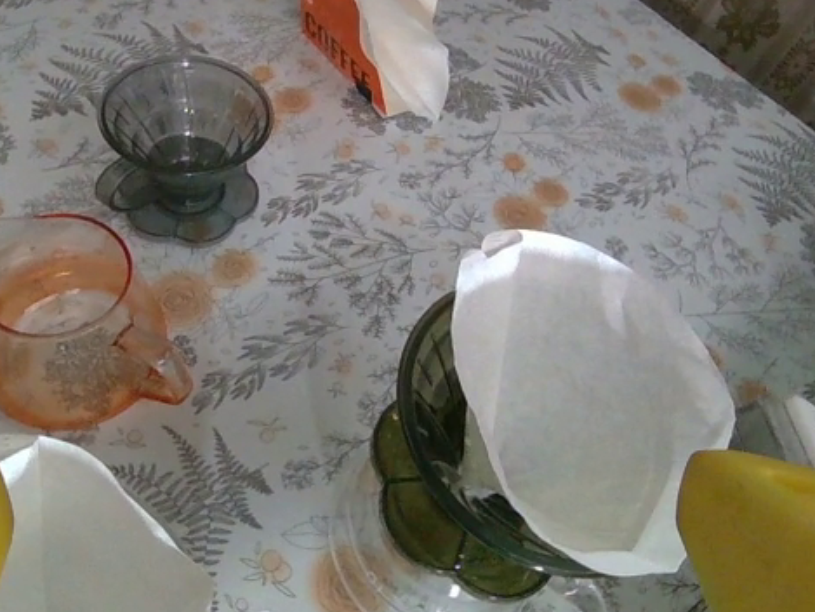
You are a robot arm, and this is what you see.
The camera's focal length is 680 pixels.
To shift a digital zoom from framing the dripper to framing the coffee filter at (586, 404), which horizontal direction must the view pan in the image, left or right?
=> Right.
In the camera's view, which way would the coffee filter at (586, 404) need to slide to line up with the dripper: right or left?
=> Left.
